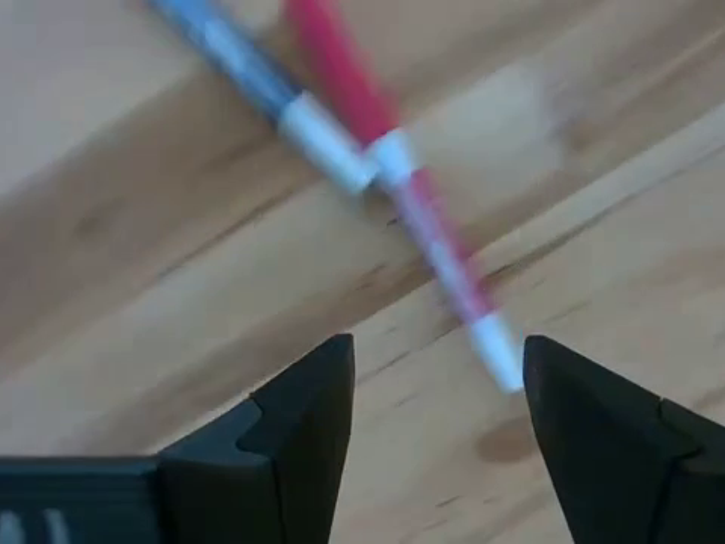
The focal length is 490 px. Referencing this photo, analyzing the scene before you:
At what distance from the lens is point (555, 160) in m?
0.148

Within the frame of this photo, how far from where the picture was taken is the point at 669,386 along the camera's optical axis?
163mm

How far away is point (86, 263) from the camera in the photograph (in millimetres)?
157

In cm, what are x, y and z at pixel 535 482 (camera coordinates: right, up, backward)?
(6.3, -7.6, -17.1)

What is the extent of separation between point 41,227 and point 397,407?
124mm

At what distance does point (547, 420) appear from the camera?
89mm

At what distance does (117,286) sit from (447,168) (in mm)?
109

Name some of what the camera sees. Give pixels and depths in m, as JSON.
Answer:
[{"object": "red marker", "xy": [407, 197], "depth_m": 0.147}, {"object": "blue marker", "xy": [242, 61], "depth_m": 0.137}]

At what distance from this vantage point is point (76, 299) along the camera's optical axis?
159 millimetres

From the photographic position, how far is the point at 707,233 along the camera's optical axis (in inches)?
5.97

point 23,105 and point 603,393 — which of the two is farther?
point 23,105

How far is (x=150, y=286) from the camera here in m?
0.158

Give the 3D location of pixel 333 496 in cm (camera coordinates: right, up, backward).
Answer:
(-0.5, -4.1, -8.9)

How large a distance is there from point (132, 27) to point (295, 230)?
72 mm

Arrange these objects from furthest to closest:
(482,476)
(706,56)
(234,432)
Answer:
1. (482,476)
2. (706,56)
3. (234,432)

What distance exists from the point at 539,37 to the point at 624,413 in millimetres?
117

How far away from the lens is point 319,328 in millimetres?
160

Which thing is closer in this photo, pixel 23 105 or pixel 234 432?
pixel 234 432
